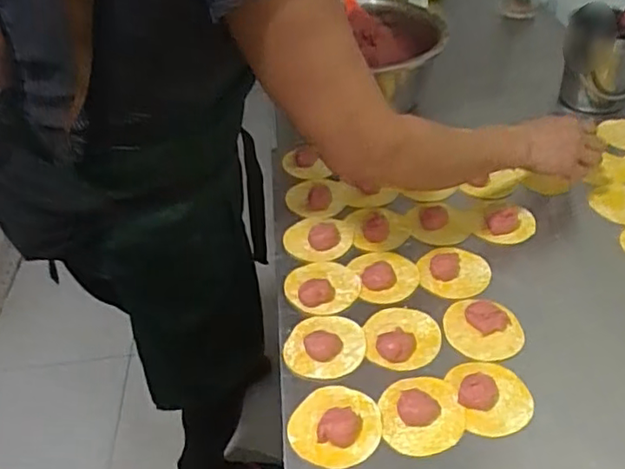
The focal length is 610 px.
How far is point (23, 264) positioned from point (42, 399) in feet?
1.33

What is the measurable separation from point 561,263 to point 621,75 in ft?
1.13

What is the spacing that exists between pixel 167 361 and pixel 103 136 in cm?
36.9

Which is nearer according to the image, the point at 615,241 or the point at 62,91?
the point at 62,91

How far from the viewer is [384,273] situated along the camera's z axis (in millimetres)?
696

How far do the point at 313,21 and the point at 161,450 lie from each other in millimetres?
1539

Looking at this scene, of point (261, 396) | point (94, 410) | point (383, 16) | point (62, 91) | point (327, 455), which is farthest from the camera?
point (94, 410)

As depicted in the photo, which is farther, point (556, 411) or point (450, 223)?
point (450, 223)

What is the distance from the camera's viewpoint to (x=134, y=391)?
170.1cm

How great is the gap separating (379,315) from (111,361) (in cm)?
119.9

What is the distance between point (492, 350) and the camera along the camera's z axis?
623 mm

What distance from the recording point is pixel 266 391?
1.43m

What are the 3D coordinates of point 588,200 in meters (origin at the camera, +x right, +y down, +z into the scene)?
(0.363, -0.045, 0.783)

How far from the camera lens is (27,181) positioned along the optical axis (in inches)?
28.22

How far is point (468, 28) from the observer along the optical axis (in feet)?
3.60

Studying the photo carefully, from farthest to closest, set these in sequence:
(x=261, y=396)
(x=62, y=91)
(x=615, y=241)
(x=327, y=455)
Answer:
(x=261, y=396) → (x=615, y=241) → (x=62, y=91) → (x=327, y=455)

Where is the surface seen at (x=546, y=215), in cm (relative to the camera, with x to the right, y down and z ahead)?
(30.7, -2.4, 78.4)

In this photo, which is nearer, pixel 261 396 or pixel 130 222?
pixel 130 222

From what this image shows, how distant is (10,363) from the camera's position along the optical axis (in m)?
1.76

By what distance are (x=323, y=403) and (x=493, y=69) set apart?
0.86 m

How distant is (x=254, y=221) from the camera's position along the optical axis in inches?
35.24

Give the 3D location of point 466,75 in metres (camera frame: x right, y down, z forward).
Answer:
(0.306, -0.314, 1.195)

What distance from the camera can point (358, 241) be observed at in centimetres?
75.0
